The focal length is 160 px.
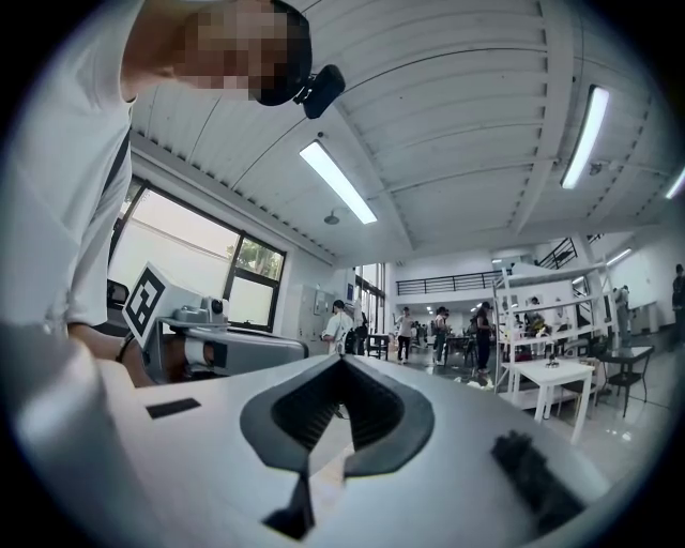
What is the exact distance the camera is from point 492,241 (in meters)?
2.181

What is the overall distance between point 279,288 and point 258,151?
2206 millimetres

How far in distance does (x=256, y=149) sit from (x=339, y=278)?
3229 mm

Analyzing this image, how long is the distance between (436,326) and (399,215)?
283.5cm

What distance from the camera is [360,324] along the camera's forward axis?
3.776 m

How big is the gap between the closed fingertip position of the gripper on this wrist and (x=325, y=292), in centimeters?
294.9

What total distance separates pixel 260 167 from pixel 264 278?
1836mm

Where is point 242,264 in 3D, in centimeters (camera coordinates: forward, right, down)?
(245.0, -170.0, -18.0)

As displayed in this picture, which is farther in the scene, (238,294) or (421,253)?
(421,253)

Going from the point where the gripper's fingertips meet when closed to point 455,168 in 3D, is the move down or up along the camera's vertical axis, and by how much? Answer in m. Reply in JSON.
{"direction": "up", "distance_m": 1.255}

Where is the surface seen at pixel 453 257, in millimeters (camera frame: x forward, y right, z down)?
(4317, 3290, -550)

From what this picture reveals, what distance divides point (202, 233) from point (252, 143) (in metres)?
1.524

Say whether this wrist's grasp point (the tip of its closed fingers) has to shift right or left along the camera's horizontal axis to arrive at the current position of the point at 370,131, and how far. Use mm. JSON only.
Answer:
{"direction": "right", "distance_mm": 258}

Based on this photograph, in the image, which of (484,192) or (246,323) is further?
(246,323)

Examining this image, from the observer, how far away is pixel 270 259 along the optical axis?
292.2cm

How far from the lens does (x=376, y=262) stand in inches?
130.39

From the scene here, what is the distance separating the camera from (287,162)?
157.3 centimetres

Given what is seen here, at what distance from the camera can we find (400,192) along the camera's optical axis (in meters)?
1.886

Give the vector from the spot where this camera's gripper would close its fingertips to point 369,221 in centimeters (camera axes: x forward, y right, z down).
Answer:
(187.2, 33.6, -74.7)

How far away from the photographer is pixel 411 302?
4458mm

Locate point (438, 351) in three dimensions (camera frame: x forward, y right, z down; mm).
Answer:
(3407, 2298, 1852)

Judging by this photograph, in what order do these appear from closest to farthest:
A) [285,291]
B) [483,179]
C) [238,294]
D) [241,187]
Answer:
[483,179], [241,187], [238,294], [285,291]

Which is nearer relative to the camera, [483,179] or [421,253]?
[483,179]

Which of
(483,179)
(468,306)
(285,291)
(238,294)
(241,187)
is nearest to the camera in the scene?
(483,179)

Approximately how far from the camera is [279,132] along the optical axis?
4.014 feet

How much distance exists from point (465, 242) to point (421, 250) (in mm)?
817

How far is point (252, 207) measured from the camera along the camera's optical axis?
223.6cm
